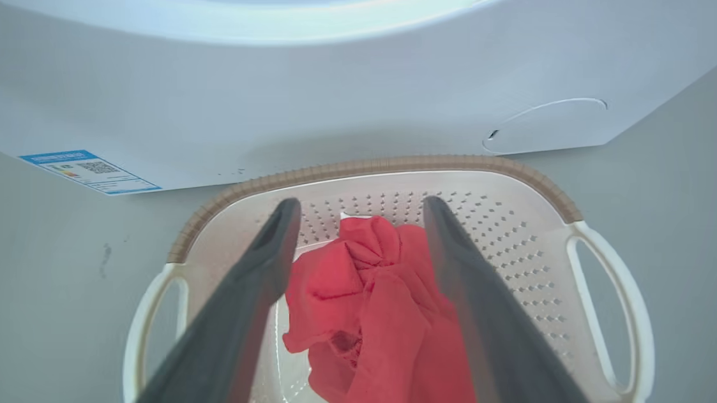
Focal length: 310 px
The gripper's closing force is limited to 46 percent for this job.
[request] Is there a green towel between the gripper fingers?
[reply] No, there isn't.
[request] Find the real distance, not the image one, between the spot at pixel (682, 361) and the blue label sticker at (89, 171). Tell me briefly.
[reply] The distance is about 646 millimetres.
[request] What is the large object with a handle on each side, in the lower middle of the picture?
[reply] It is a white plastic basket with small holes and a tan rim.
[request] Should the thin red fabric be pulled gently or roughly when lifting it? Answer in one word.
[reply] Gently
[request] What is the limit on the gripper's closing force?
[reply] The closing force is limited to 46 percent.
